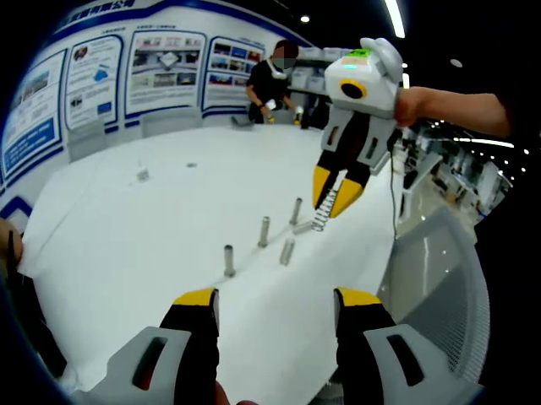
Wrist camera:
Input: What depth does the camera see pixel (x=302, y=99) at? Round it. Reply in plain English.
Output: Maybe 318 cm.
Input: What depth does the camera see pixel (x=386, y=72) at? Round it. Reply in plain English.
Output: Maybe 10 cm.
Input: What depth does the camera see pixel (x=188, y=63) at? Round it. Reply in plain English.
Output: Maybe 144 cm.
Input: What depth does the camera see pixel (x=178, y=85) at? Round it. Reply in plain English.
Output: Maybe 154 cm.
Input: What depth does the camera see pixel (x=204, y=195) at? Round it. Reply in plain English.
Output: Maybe 40 cm.
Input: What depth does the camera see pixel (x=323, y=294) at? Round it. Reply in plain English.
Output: Maybe 24 cm.
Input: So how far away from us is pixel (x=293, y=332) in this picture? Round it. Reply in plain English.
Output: Somewhere near 19 cm.
